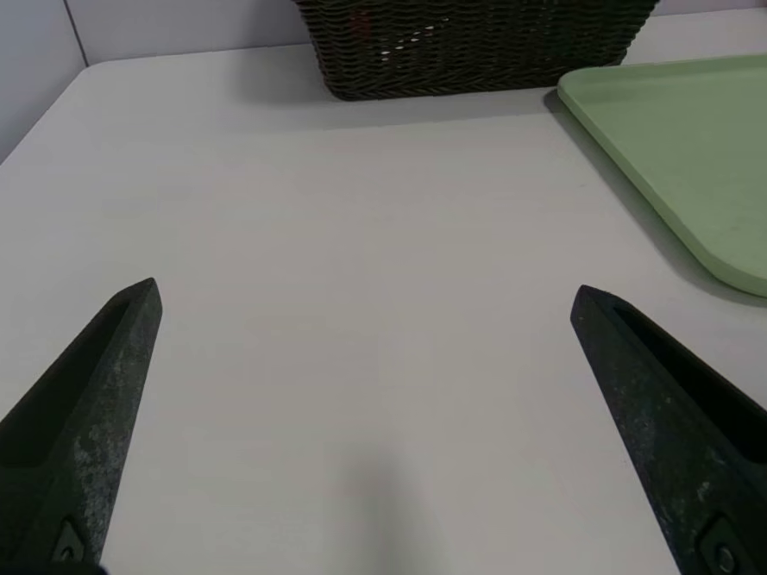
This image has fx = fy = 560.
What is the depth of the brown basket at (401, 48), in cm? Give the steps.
Actual size ~ 23.7 cm
Edge pixels: (316, 50), (625, 50)
Size in the image = 625 - 316 = 309 px
Distance from the camera = focal length * actual size / size in the image = 560 * 23.7 / 309 = 43.0 cm
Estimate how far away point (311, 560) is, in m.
0.179
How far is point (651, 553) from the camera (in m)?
0.172
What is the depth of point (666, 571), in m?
0.167
